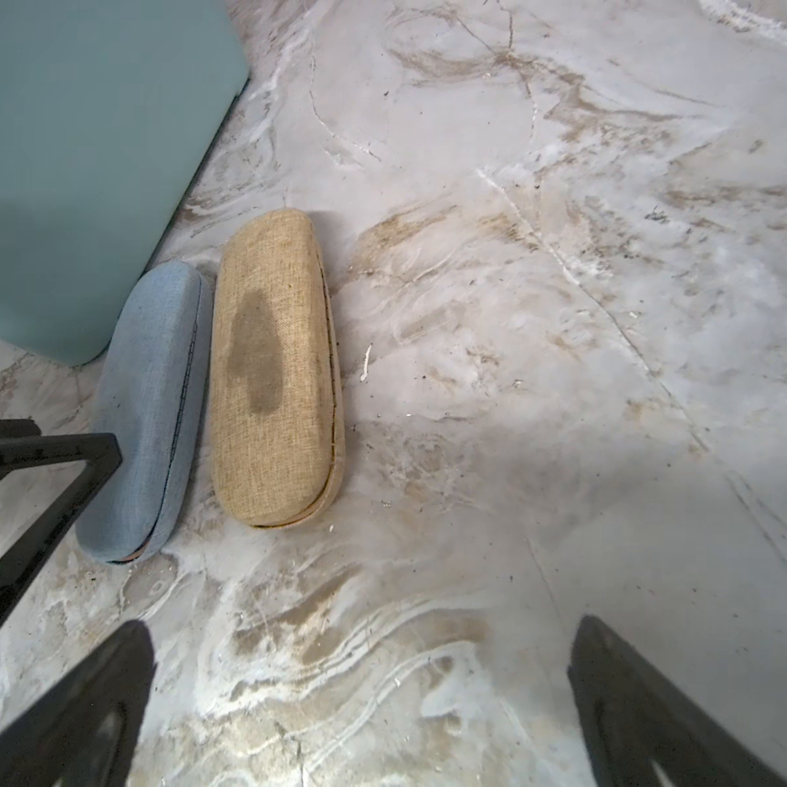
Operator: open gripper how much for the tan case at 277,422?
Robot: 2.4 in
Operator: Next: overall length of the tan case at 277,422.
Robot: 6.0 in
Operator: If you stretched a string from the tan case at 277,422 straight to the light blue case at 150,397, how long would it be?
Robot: 3.0 in
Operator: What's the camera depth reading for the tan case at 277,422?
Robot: 7.6 in
